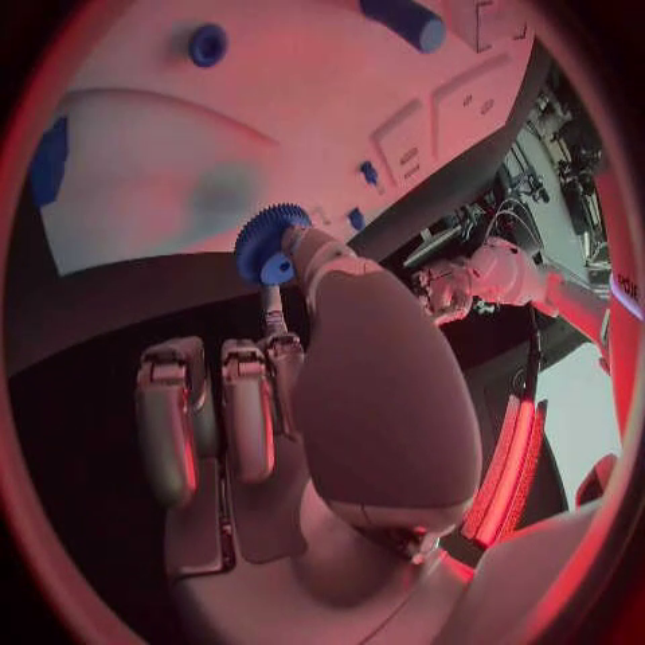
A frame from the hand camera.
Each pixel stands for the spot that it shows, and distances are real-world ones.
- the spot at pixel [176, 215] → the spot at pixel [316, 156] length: 11.4 centimetres.
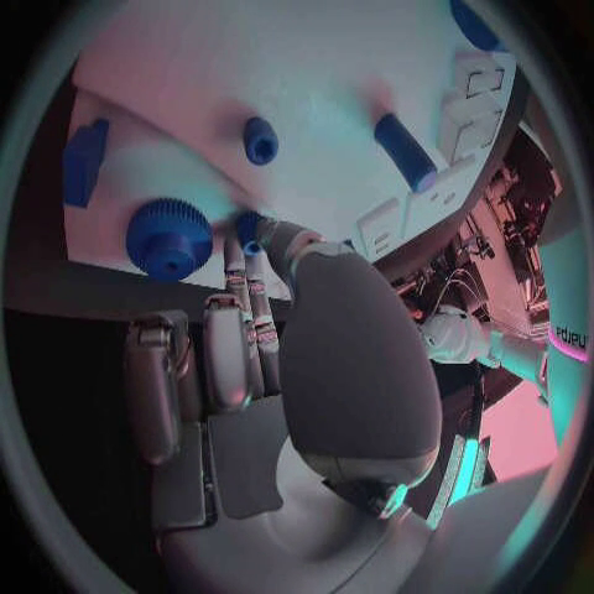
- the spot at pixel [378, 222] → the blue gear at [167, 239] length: 19.4 centimetres.
